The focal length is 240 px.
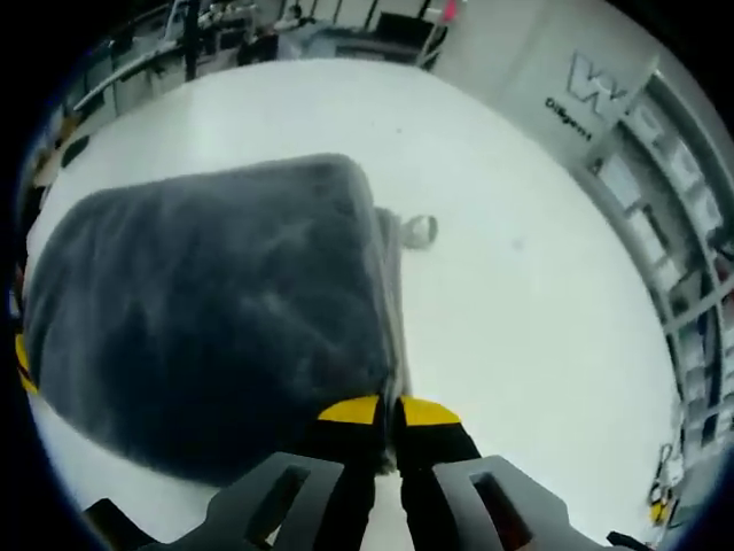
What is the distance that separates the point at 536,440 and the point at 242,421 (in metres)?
0.198

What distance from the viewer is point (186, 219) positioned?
12.4 centimetres

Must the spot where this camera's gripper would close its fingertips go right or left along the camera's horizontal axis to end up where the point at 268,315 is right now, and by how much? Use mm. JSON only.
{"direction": "left", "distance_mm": 72}

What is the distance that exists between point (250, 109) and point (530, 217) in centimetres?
39.6

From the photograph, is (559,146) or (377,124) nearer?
(377,124)

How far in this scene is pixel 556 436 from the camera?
13.5 centimetres

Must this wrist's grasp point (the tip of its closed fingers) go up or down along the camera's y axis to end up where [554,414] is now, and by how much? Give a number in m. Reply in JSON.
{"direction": "down", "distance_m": 0.053}

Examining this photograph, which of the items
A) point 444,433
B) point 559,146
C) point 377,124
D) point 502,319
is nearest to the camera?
point 444,433

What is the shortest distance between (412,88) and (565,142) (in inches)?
79.61

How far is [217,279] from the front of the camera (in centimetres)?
11.8

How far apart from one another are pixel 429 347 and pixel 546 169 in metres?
0.542

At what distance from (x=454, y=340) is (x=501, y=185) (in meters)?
0.239

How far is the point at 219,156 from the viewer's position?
6.73 inches

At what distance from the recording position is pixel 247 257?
0.128 m

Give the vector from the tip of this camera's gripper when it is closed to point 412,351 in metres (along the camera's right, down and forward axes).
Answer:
(0.007, -0.016, 0.012)

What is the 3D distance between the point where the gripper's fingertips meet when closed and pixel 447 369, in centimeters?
3.2

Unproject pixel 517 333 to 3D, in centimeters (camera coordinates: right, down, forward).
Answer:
(10.7, 3.8, 16.9)

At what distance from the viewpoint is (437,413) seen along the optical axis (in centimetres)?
8.8

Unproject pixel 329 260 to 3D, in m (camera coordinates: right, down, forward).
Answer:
(-0.031, -0.015, 0.142)

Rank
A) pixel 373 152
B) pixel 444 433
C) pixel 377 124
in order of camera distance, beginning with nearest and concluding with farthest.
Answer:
pixel 444 433 → pixel 373 152 → pixel 377 124

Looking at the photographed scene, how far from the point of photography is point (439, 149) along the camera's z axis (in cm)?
27.2

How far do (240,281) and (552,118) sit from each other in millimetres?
2545

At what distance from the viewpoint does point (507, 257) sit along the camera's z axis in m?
0.207

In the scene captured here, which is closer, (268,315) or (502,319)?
(268,315)

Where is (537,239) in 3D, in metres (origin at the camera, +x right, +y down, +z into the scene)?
(0.184, -0.055, 0.243)

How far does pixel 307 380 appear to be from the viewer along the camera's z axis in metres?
0.113

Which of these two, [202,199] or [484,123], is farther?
[484,123]
